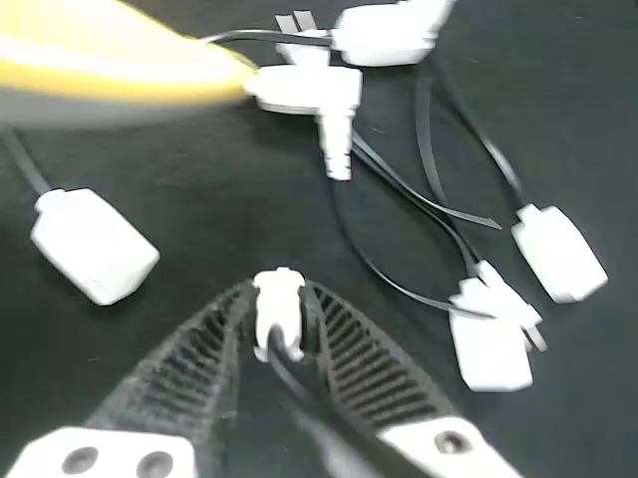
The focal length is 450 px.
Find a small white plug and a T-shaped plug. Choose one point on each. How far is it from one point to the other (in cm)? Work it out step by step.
Small white plug: at (277, 317), depth ≈ 11.9 cm
T-shaped plug: at (314, 95), depth ≈ 24.3 cm
Offset in the image plane ≈ 9.9 cm
Depth offset = 24.3 − 11.9 = 12.4 cm
Distance = √(offset in the image plane² + depth offset²) = √(9.9² + 12.4²) = 15.9 cm
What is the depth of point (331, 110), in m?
0.246
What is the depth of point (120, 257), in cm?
21.7
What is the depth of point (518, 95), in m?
0.300
